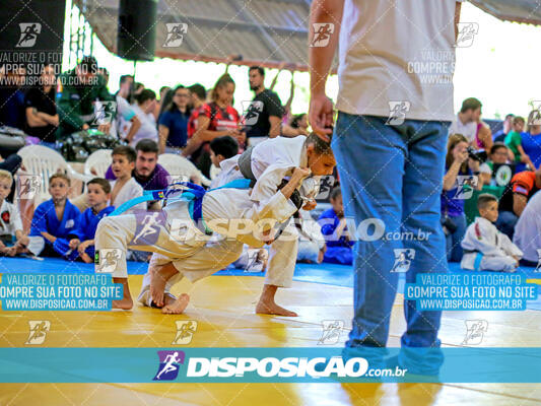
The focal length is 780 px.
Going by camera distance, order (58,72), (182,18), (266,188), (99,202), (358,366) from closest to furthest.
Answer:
(358,366) → (266,188) → (99,202) → (58,72) → (182,18)

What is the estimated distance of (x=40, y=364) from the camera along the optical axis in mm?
2439

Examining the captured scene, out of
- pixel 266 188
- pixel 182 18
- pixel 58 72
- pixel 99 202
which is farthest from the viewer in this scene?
pixel 182 18

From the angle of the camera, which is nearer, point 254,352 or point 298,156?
point 254,352

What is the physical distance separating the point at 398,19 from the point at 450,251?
590 cm

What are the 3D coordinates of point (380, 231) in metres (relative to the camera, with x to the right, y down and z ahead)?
(0.33, 0.09, 2.33)

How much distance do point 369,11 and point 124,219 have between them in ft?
6.29

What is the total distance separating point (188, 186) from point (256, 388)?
1867 millimetres

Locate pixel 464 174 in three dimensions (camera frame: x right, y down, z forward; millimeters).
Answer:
(2074, -309, 8323)

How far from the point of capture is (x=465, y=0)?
8.84 feet

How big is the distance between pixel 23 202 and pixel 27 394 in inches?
191

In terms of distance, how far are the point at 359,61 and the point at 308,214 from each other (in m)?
4.89

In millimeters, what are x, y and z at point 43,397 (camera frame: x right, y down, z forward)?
(-598, 512, 2038)

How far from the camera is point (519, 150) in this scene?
32.8ft

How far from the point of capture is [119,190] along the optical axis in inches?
251

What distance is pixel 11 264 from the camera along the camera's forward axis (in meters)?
5.72

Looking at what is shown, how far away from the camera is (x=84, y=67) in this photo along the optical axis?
7855 millimetres

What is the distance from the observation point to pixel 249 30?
44.6 ft

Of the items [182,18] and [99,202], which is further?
[182,18]

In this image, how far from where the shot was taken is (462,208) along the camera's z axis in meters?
8.02

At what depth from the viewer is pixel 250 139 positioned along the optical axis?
7620 millimetres

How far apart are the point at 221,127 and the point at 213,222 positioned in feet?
13.0

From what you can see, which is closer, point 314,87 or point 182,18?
point 314,87
